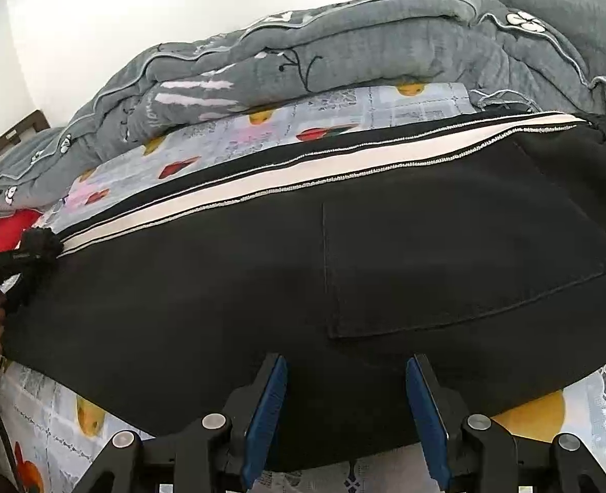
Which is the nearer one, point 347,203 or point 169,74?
point 347,203

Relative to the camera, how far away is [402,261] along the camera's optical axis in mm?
161

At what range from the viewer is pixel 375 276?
158 mm

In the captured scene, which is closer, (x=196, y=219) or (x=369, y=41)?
(x=196, y=219)

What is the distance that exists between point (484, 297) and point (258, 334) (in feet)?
0.363

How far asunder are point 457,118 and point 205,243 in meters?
0.252

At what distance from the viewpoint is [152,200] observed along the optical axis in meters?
0.346

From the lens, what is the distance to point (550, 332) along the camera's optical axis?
0.103 meters

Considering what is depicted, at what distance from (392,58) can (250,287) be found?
40.3 cm

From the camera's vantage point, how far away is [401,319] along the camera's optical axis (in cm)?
13.4

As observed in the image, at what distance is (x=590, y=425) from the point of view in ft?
0.251

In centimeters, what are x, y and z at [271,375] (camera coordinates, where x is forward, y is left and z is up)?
(9.9, 1.2, -4.2)

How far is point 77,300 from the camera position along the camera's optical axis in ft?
0.791

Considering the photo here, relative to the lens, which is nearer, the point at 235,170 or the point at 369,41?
the point at 235,170

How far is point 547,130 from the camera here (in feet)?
0.620

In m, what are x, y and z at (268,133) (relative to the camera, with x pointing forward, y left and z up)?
(0.460, 0.056, 0.172)

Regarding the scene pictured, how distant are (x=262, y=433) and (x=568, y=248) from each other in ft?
0.557

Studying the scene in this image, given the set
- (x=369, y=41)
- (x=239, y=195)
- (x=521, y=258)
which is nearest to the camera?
(x=521, y=258)

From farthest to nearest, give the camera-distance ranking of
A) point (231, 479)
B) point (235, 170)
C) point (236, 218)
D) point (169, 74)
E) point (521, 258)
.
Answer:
point (169, 74), point (235, 170), point (236, 218), point (521, 258), point (231, 479)

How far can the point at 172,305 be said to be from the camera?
0.189 metres

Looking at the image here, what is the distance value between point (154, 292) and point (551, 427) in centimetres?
24.5

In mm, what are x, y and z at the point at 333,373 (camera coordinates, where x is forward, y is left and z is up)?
(126, -12, -53)

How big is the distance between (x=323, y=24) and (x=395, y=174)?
0.328 metres
